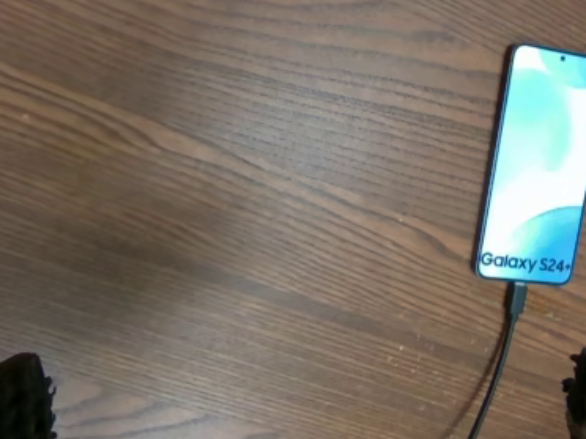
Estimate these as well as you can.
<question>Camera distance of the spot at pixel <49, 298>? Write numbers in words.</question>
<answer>twelve inches</answer>
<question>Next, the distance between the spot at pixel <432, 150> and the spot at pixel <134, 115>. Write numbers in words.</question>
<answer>seven inches</answer>
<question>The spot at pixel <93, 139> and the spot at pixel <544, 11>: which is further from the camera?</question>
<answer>the spot at pixel <544, 11></answer>
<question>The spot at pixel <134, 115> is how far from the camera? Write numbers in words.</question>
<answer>twelve inches</answer>
